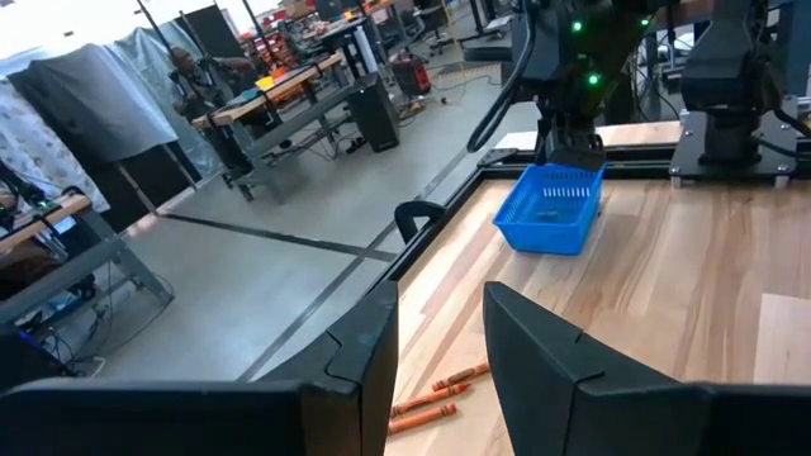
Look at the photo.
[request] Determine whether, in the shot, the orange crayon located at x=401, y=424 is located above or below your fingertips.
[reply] The orange crayon located at x=401, y=424 appears below the fingertips in the shot.
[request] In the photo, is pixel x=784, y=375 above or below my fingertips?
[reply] In the photo, pixel x=784, y=375 is below the fingertips.
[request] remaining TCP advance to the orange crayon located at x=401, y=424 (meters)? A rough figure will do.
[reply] Roughly 0.22 m.
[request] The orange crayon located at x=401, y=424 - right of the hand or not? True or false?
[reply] False
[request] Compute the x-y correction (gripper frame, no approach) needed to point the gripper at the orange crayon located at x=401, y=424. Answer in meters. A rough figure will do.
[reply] In the gripper frame, pointing the fingers straight at the orange crayon located at x=401, y=424 calls for a shift of 0.02 m left and 0.26 m down.
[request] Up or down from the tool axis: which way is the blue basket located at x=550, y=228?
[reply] For pointing at the blue basket located at x=550, y=228, the required vertical shift in the gripper frame is down.
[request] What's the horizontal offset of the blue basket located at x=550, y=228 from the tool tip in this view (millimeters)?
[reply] For the blue basket located at x=550, y=228: 162 mm right.
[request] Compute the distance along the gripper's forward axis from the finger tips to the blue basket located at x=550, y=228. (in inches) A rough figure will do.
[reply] 15 in in the pointing direction.
